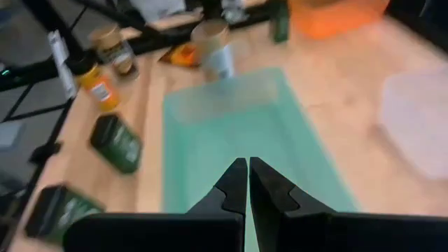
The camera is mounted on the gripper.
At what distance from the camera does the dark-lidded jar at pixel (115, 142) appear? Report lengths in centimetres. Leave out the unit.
31.1

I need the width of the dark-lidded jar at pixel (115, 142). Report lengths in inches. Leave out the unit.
2.2

